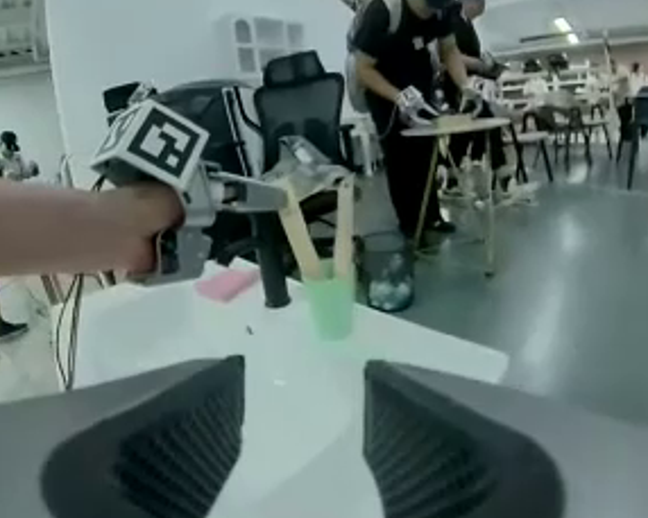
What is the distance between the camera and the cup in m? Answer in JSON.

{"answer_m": 0.45}

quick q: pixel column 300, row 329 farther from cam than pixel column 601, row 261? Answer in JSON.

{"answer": false}

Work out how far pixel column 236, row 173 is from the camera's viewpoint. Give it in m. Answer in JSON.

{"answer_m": 1.68}

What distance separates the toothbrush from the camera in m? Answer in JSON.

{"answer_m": null}

